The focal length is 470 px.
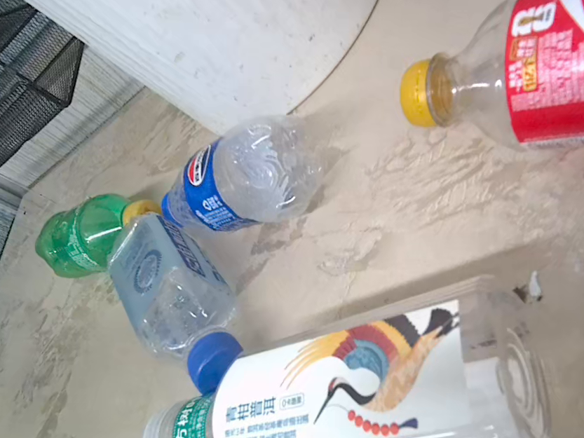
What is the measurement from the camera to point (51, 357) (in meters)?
0.490

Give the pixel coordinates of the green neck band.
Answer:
[195,436]

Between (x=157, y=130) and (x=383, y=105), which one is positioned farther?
(x=157, y=130)

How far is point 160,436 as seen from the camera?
24.1 centimetres

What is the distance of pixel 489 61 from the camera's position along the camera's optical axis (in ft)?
0.653

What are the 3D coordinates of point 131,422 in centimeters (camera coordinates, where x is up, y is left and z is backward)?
(-14.5, 11.9, -35.0)

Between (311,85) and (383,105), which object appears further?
(311,85)

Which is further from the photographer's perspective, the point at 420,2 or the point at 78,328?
the point at 78,328

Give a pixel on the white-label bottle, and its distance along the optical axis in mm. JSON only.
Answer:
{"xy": [345, 403], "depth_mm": 157}

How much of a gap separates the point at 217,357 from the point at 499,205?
0.533 ft

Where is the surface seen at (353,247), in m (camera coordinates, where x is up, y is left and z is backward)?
(-0.017, -0.037, -0.277)

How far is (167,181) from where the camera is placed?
484mm

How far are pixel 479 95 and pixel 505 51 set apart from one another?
0.023 meters

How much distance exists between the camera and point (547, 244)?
200 millimetres

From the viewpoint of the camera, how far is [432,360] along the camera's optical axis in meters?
0.141

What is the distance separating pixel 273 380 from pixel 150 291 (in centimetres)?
14.0

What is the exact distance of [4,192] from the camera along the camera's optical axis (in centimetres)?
86.3

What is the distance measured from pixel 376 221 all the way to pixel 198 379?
0.424 ft

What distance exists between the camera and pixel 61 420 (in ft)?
1.387
